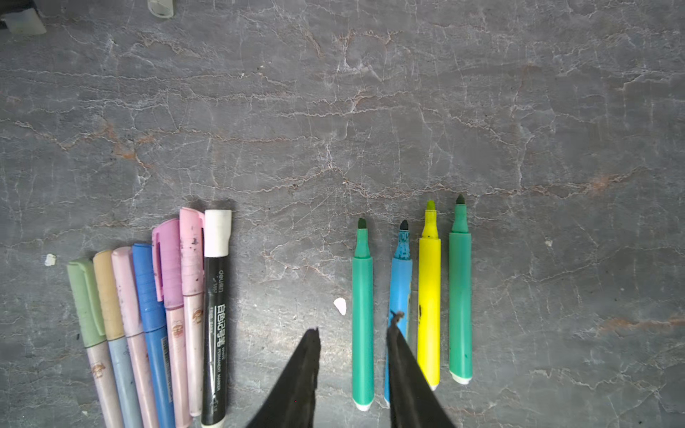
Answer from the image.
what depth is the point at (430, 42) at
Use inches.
7.4 inches from the camera.
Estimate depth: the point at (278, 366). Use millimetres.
Somewhere near 179 millimetres.
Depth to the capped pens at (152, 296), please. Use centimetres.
It's about 17.0 centimetres away.
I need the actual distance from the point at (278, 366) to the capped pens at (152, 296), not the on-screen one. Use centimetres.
Close to 10.0 centimetres.
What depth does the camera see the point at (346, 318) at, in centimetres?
I'd say 18.1 centimetres.
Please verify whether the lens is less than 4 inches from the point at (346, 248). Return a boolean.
false
